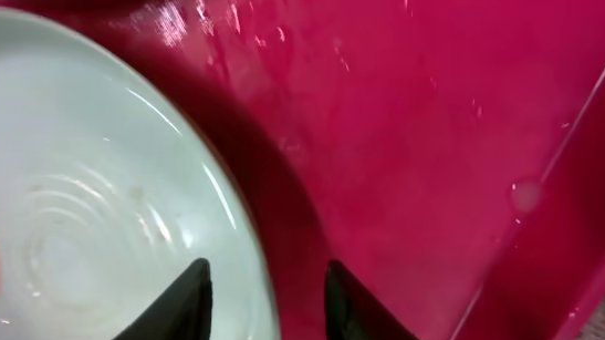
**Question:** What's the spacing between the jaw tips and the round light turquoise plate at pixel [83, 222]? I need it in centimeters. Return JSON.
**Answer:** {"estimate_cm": 8.4}

